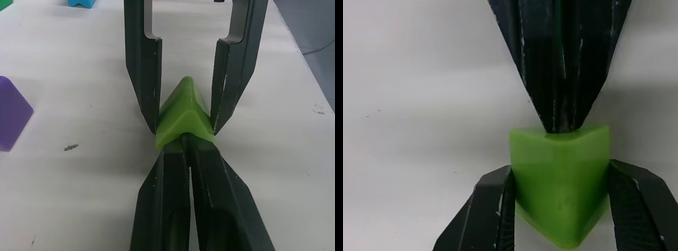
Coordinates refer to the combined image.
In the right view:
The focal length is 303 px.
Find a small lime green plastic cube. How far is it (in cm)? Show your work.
Location: (559, 176)
Edge pixels: (559, 134), (563, 249)
Apparent size = √((563 − 559)² + (249 − 134)²) = 115 px
True size ≈ 3.1 cm
Depth = focal length × true size / apparent size = 303 × 3.1 / 115 = 8.2 cm
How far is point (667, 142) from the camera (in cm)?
10.0
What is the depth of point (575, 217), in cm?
7.9
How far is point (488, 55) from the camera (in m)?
0.10
